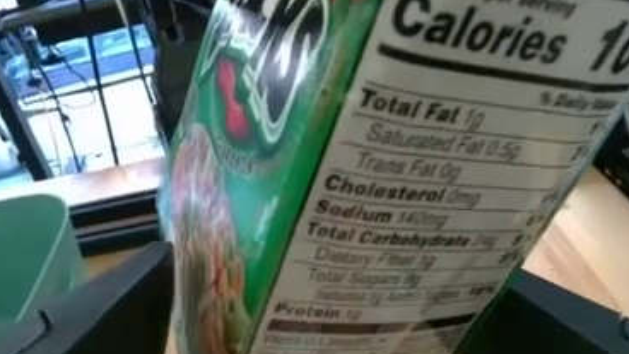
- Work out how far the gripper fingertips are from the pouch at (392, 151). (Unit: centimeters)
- 4.7 centimeters
